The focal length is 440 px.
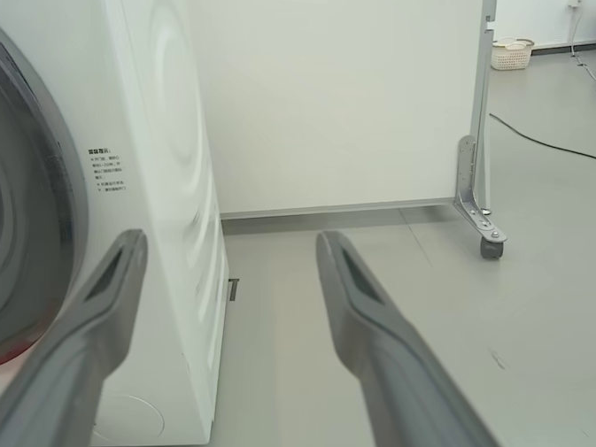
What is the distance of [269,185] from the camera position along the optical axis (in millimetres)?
1070

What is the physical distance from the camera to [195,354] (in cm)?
54.6

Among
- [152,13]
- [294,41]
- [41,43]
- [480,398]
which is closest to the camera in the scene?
[41,43]

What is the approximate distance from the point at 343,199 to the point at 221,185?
0.298 metres

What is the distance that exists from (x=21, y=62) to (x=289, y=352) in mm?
607

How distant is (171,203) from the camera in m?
0.488

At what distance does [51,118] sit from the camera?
35.4 cm

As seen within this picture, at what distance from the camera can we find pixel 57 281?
1.271 feet

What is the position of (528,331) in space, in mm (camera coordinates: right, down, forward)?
(373, 179, 790)

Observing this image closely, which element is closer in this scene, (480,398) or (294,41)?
(480,398)

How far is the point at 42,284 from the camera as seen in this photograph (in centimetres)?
38.8

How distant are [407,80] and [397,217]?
0.370 metres

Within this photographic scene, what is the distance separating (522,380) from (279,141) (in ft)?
2.125

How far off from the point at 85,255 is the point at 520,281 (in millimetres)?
813

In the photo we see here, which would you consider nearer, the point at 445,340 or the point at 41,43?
the point at 41,43

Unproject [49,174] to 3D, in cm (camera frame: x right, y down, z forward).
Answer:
(-21.8, -4.4, 35.1)

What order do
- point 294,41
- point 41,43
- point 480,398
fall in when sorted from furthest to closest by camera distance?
point 294,41 → point 480,398 → point 41,43

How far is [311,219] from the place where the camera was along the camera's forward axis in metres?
1.232

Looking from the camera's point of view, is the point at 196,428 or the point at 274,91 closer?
the point at 196,428

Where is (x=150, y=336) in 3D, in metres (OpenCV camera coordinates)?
(-0.173, 0.132, 0.482)

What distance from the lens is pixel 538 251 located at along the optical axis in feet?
3.306

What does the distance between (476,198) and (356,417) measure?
66.3 cm

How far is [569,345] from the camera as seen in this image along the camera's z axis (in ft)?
2.484
